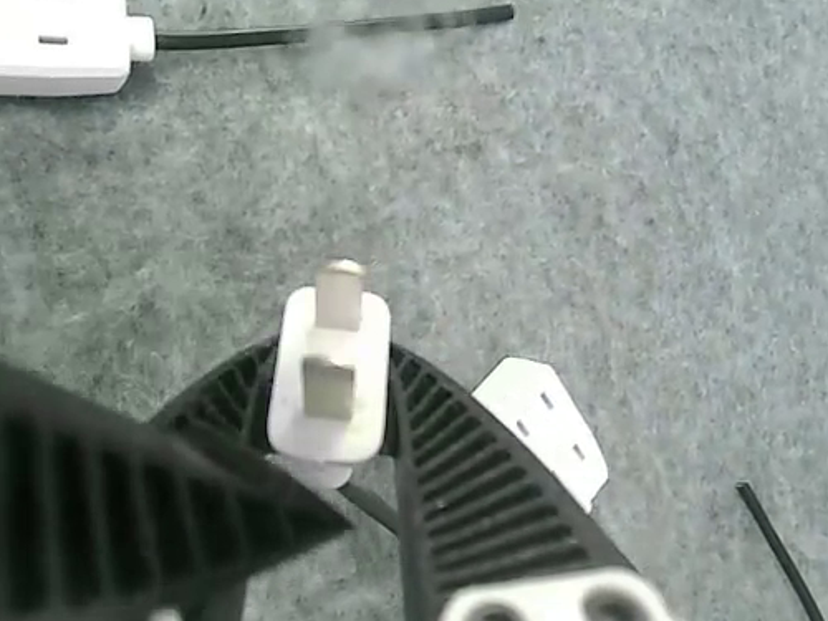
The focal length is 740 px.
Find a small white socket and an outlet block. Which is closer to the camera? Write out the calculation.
Small white socket: at (545, 424), depth ≈ 22.8 cm
Outlet block: at (9, 25), depth ≈ 18.0 cm
Depths: 18.0 < 22.8
Closer to the camera: outlet block
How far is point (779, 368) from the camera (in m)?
0.31
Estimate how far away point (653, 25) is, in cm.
30.3
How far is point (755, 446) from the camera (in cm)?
29.6
